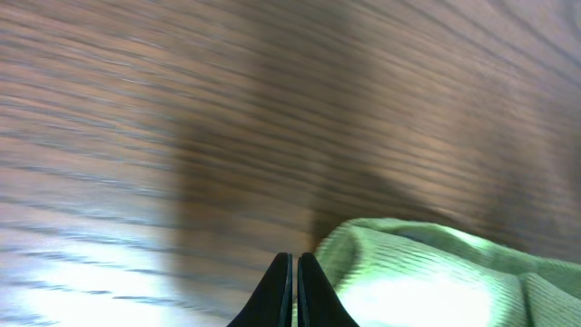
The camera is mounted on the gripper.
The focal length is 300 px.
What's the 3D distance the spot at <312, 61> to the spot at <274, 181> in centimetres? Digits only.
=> 5.9
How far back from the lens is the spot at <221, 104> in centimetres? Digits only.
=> 12.7
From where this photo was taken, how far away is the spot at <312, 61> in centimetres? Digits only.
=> 13.9
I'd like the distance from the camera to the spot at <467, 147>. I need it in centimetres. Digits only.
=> 17.0
